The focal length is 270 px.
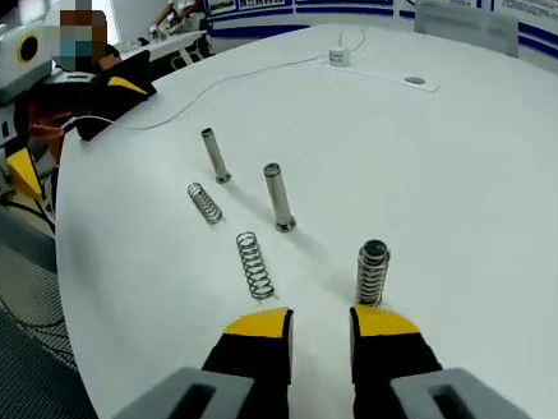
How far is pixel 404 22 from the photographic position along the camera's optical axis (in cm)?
163.7

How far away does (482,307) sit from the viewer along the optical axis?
0.427 feet

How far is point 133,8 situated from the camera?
289.8cm

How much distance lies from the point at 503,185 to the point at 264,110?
0.331m

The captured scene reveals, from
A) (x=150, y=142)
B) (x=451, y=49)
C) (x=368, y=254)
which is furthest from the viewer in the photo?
(x=451, y=49)

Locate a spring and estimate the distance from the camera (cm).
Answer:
(372, 272), 12.2 cm

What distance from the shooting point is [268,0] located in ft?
8.343

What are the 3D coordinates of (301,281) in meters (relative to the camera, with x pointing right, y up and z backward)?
(0.015, -0.049, -0.179)

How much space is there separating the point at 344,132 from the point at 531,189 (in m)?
0.227

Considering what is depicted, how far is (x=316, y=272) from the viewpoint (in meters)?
0.181

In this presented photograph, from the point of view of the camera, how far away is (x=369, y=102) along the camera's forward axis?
350 mm

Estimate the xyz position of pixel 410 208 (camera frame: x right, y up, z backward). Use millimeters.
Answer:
(107, -1, -202)

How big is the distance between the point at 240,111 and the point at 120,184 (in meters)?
0.208

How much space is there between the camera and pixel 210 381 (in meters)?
0.060

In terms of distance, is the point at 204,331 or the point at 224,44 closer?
the point at 204,331

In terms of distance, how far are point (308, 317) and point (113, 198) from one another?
0.904 ft

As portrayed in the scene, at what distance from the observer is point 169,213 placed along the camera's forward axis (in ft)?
0.833

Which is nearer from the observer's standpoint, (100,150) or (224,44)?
(100,150)
